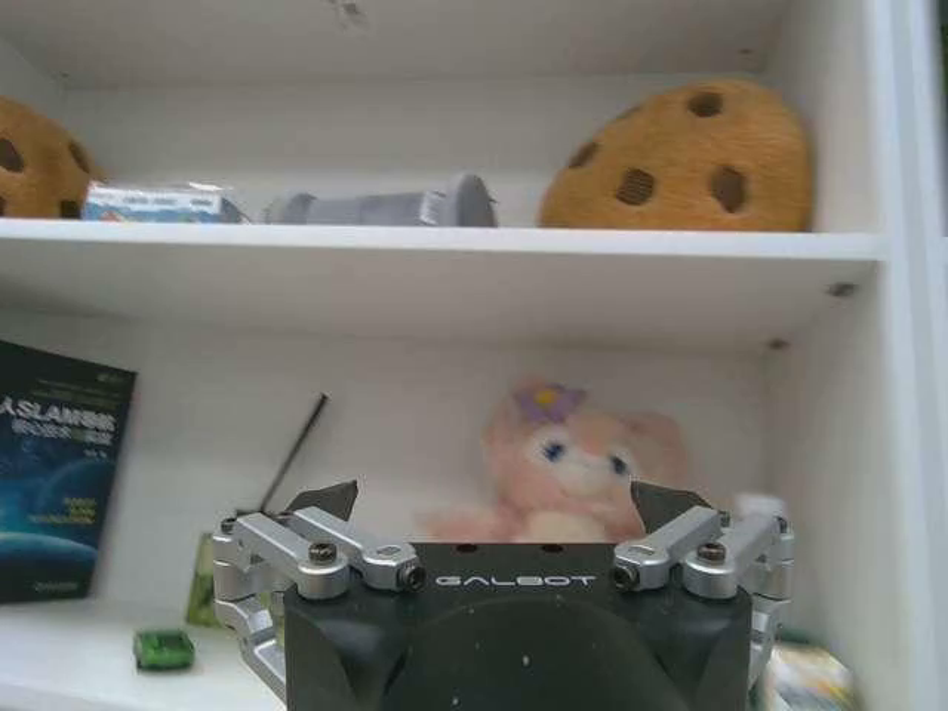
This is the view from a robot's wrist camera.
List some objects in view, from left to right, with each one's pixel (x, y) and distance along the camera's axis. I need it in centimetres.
- dark blue book: [62, 419], 9.5 cm
- brown cookie plush pillow: [726, 154], 6.4 cm

